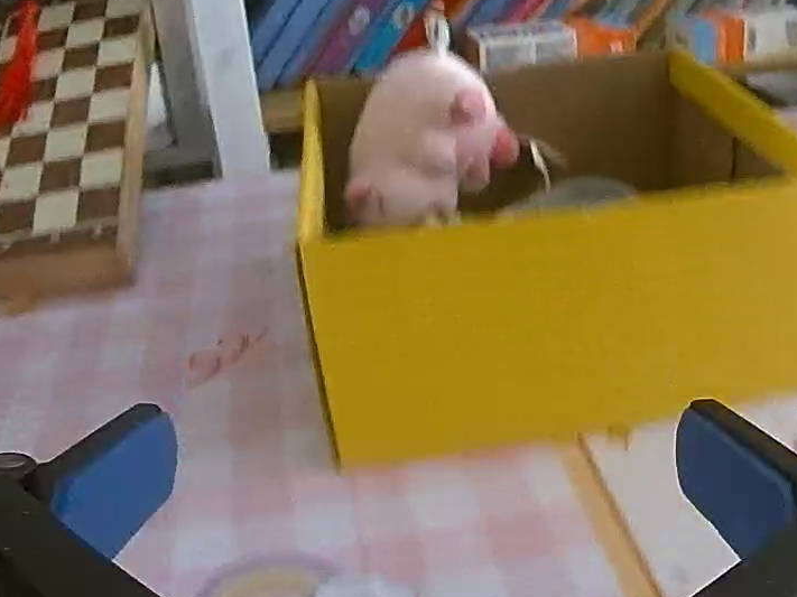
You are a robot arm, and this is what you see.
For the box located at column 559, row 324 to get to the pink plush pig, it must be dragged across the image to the left.
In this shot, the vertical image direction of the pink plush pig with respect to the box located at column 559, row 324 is up.
